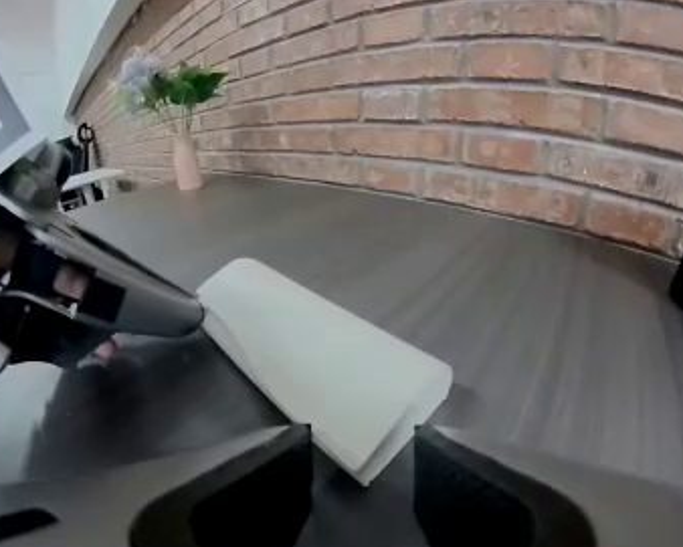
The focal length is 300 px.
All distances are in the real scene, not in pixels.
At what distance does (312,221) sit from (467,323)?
0.856ft

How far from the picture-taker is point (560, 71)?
27.5 cm

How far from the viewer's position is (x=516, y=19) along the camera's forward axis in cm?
28.1

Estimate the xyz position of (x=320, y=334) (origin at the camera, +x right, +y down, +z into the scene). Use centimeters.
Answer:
(-1.0, 2.9, 14.3)

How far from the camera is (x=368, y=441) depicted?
113 millimetres

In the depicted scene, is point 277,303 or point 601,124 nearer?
point 277,303

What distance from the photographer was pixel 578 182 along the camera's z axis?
0.31 metres

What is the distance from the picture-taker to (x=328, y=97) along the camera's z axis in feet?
1.69

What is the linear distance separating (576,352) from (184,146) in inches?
29.90

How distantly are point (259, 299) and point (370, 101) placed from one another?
1.405 ft

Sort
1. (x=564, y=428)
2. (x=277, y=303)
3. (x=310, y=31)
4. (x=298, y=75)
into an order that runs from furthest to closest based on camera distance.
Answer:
(x=298, y=75) > (x=310, y=31) > (x=277, y=303) > (x=564, y=428)

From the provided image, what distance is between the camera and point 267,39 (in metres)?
0.55

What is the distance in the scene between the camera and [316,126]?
55.9 centimetres

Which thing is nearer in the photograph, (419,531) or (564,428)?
(419,531)

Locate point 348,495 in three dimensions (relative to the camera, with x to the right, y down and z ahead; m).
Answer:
(0.002, 0.086, 0.102)

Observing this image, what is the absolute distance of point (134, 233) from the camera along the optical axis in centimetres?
40.9

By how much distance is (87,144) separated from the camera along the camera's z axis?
212.2 centimetres

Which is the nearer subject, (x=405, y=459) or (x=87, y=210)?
(x=405, y=459)

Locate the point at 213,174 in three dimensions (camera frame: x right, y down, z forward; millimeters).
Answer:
(-371, -286, 831)

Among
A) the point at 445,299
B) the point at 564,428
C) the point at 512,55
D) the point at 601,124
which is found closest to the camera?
the point at 564,428

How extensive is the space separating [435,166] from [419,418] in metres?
0.40

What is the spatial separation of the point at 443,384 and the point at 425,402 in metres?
0.01

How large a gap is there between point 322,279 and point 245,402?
13.1cm
